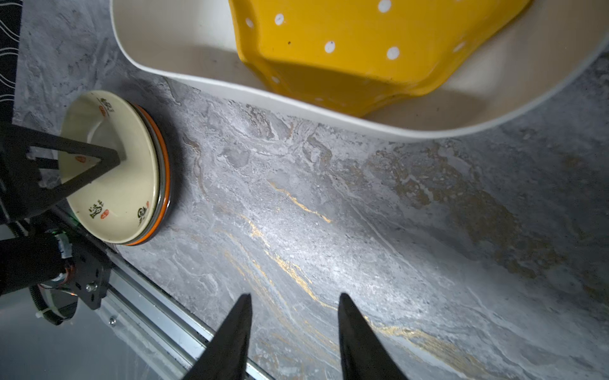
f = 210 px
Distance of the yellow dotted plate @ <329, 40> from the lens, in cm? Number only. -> 15.7
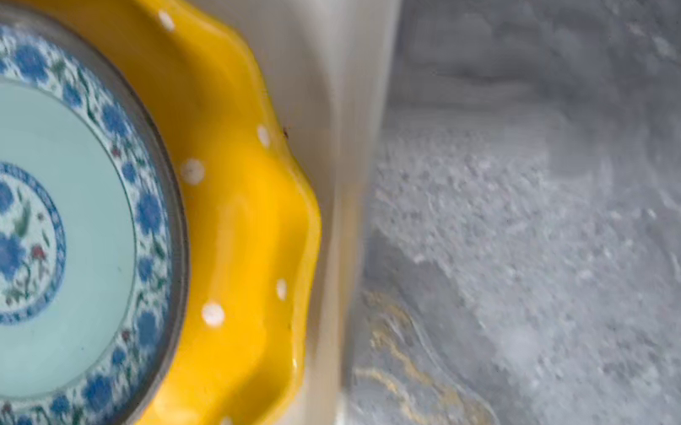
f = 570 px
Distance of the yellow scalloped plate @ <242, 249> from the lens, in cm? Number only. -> 18.7
